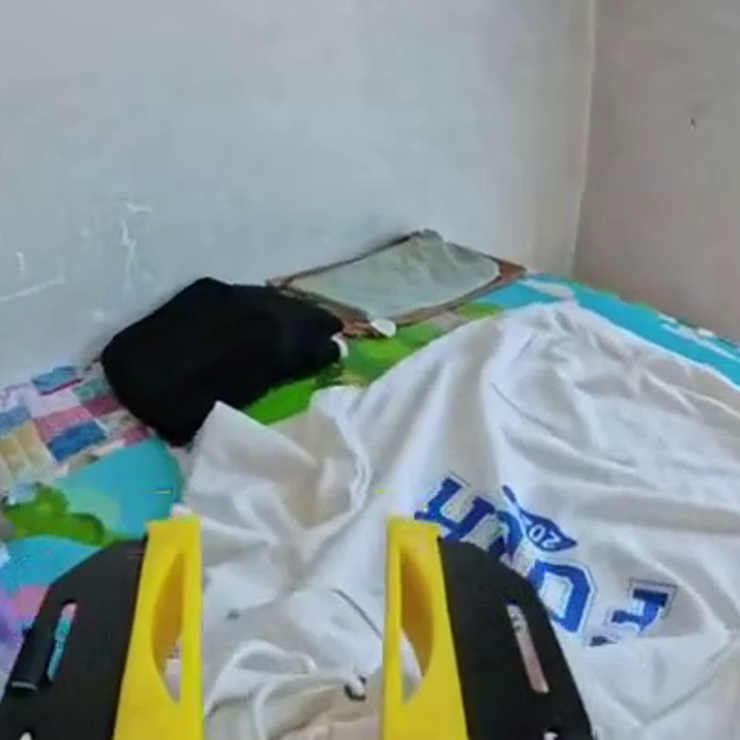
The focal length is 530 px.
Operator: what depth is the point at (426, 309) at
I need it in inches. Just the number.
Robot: 36.1
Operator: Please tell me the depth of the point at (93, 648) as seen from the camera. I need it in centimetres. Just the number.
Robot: 7.0
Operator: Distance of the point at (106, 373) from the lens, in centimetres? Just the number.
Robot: 77.1
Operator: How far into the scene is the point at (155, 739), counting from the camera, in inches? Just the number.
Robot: 2.2
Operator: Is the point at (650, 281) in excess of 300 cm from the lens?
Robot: No
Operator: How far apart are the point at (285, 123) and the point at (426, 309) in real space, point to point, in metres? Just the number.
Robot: 0.435
